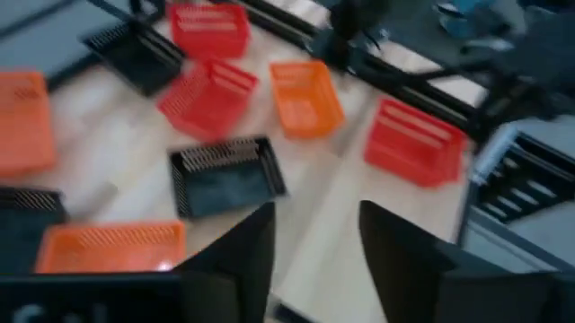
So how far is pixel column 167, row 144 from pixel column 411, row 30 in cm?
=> 233.5
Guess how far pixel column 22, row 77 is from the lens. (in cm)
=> 43.4
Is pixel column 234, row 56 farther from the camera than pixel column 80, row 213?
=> yes
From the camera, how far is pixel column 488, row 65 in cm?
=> 50.2
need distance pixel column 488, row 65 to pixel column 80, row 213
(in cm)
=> 69.7
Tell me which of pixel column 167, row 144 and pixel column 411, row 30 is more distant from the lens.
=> pixel column 411, row 30
